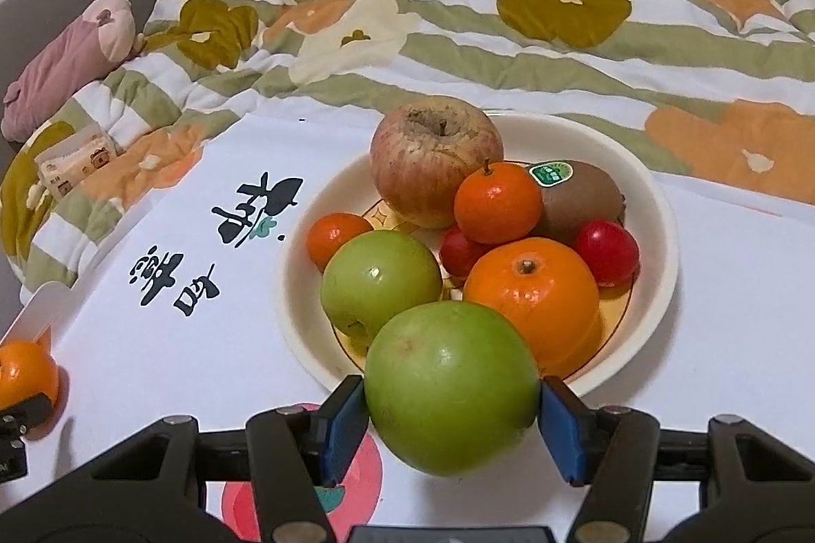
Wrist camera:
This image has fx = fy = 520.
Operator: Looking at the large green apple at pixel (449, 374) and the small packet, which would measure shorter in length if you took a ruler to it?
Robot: large green apple
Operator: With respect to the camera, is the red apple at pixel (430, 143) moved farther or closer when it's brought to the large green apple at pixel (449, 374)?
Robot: closer
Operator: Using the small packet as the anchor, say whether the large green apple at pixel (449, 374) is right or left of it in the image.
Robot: right
